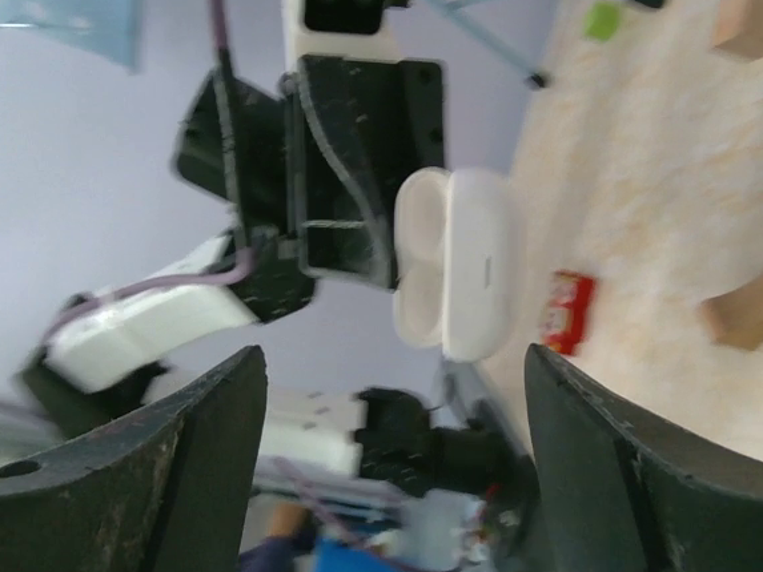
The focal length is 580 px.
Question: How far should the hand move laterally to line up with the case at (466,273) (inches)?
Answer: 0.8 in to the right

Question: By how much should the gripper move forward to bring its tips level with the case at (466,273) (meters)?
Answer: 0.038 m

